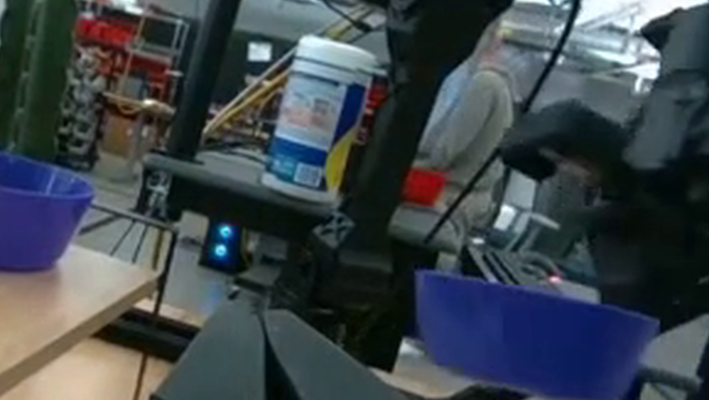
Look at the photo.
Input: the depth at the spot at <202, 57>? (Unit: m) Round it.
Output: 1.04
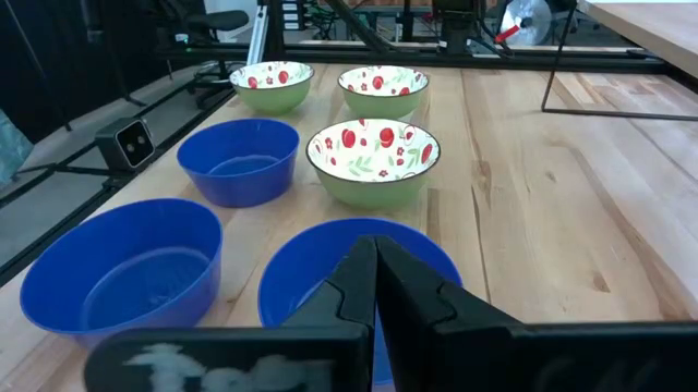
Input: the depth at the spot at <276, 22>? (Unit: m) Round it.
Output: 0.71
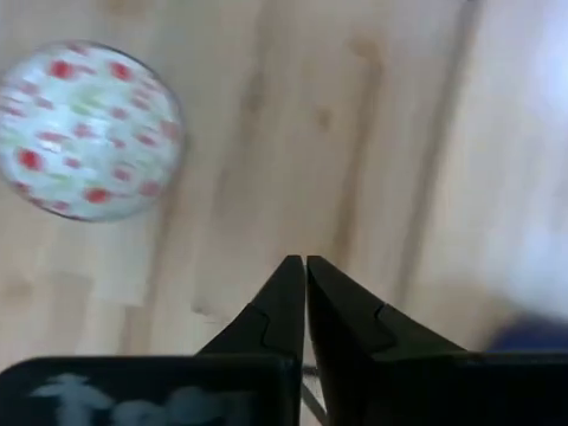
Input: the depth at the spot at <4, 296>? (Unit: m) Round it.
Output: 0.30
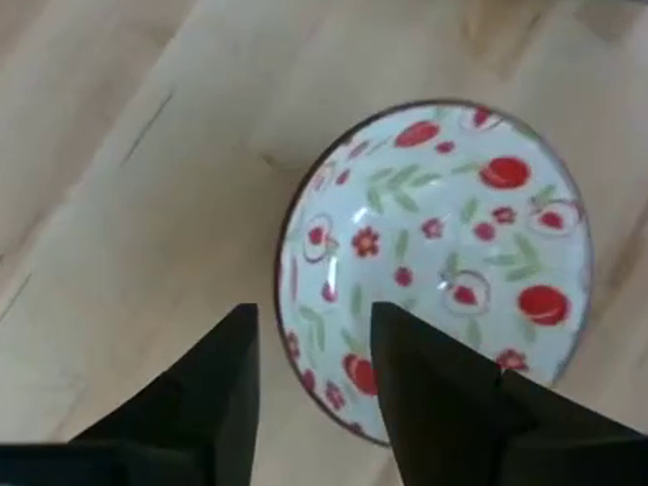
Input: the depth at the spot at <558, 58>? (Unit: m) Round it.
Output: 0.26
